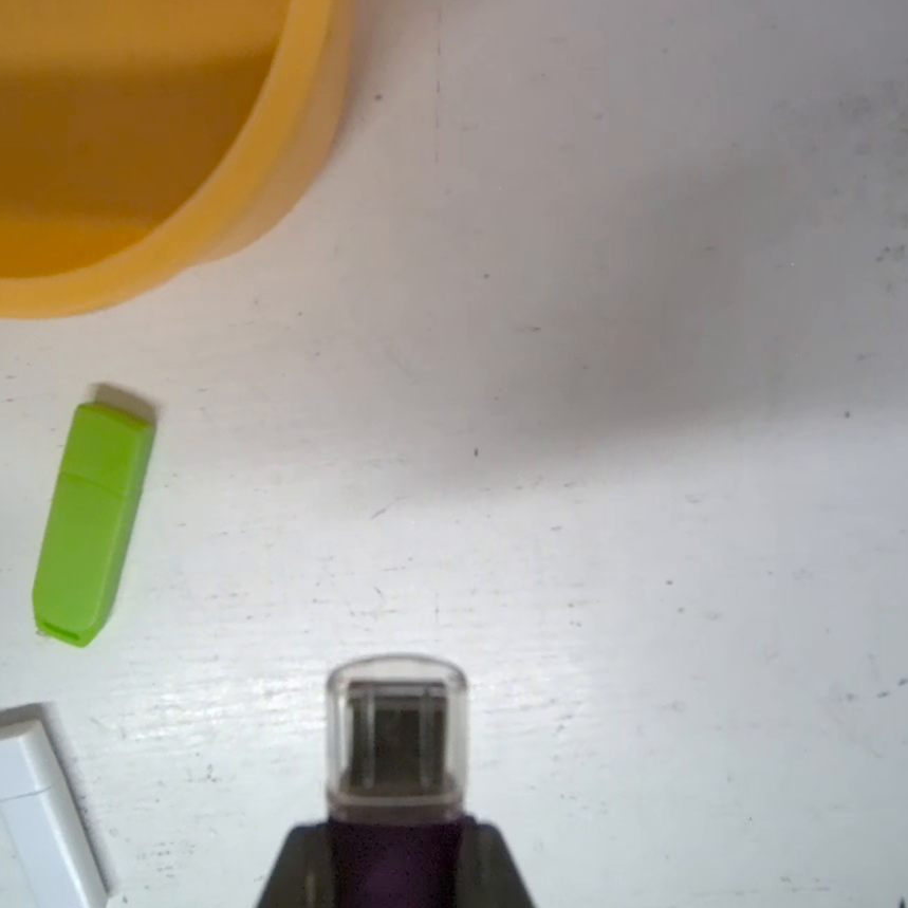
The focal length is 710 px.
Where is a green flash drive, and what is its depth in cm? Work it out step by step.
Position in the image: (100, 481)
Edge pixels: (62, 640), (118, 410)
Span in pixels = sqrt((118 - 62)^2 + (640 - 410)^2) = 237 px
Real span: about 5.7 cm
Depth = focal length * real span / span in pixels = 710 * 5.7 / 237 = 17.1 cm
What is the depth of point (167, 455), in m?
0.175
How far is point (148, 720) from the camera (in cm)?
18.9
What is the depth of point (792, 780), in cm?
17.0
